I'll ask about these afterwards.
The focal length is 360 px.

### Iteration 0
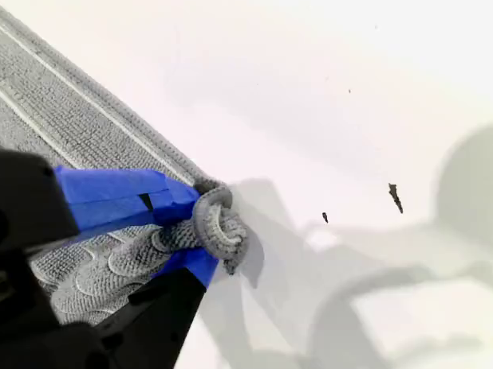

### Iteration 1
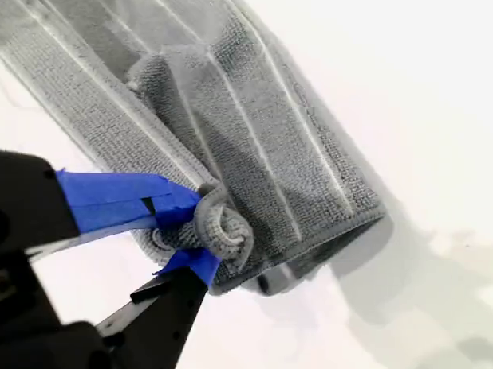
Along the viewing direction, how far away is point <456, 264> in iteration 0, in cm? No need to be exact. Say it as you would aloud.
eleven centimetres
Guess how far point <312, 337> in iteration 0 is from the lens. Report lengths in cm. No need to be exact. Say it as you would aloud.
fourteen centimetres
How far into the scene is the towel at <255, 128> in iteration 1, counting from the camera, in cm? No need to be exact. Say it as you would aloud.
seventeen centimetres
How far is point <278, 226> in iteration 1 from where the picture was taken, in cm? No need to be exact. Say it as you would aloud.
seventeen centimetres
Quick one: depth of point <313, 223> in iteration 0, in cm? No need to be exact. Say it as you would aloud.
twelve centimetres
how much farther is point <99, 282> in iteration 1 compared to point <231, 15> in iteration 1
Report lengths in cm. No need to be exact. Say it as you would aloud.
fifteen centimetres
